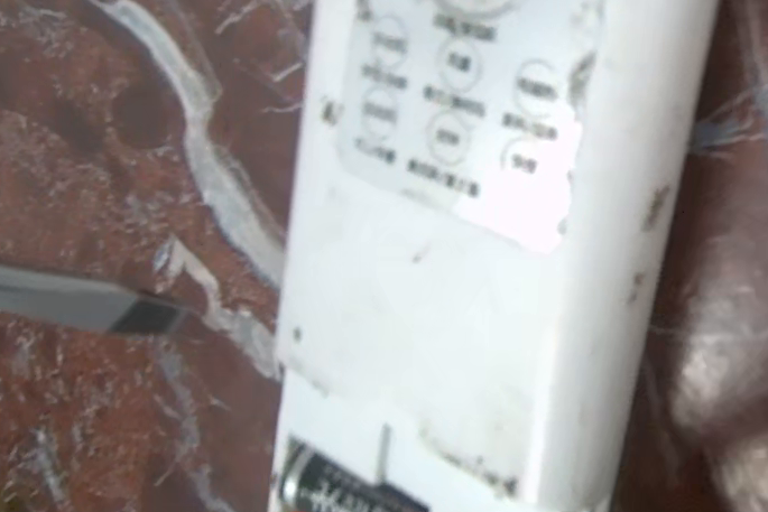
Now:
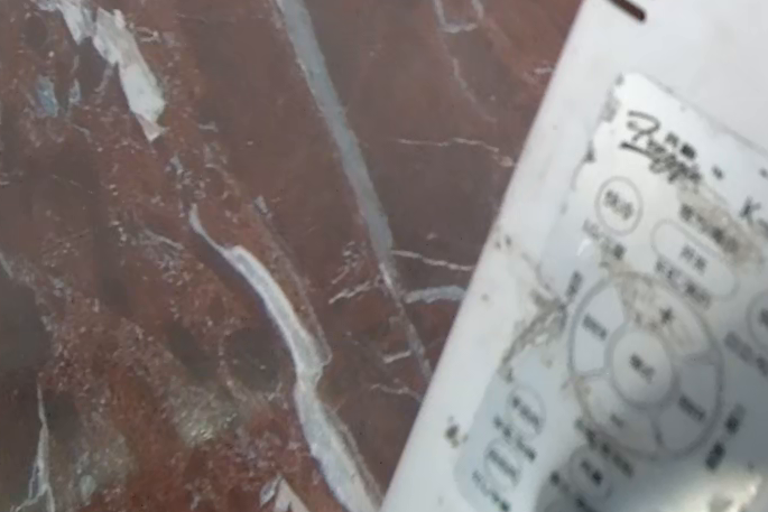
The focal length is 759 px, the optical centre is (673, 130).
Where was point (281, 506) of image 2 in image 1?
[176, 268]
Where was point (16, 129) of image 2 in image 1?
out of view
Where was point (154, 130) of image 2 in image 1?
out of view
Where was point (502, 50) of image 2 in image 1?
out of view
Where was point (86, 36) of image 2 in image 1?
out of view
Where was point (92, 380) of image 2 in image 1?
out of view
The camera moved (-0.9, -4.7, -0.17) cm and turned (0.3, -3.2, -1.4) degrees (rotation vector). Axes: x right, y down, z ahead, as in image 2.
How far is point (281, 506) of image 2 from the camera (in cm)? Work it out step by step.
Same point in image 1: (176, 268)
Lens distortion: small, but non-square pixels can throw off triangulation
Estimated depth: about 15.1 cm
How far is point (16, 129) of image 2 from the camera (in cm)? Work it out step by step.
Same point in image 1: out of view, so can't triangulate
Estimated depth: about 19.1 cm
